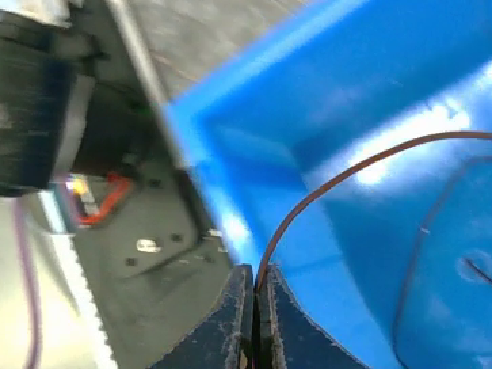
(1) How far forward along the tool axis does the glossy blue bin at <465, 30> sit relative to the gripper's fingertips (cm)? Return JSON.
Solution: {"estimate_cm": 13.9}
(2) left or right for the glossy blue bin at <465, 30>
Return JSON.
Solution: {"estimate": "right"}
